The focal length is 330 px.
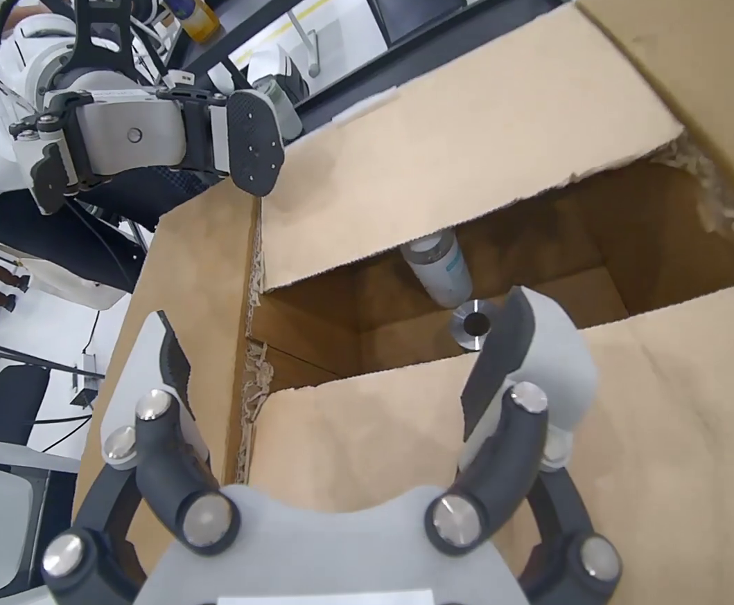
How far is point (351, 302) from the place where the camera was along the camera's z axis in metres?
0.33

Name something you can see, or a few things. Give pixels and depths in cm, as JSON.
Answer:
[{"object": "bottle", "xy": [439, 268], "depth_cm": 23.5}]

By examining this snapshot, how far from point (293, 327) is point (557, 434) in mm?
186

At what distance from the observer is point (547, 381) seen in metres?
0.08

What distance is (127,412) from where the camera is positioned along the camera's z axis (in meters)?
0.08

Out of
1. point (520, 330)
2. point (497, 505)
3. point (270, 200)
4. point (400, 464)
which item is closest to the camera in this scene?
point (497, 505)

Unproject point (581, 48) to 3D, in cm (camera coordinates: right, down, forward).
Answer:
(11.0, -12.8, 15.8)

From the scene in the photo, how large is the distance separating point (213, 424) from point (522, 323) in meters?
0.16

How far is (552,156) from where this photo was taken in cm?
14.9

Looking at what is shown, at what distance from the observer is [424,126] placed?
0.19 meters

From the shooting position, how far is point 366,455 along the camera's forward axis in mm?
143

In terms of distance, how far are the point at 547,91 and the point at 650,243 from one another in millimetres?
104

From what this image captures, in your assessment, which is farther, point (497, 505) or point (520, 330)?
point (520, 330)

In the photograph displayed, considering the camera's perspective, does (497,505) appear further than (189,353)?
No

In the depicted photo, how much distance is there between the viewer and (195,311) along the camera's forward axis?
212 mm

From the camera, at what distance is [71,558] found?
2.20 inches

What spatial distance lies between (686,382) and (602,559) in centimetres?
7.0

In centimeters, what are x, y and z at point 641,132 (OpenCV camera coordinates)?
(11.3, -6.8, 13.1)
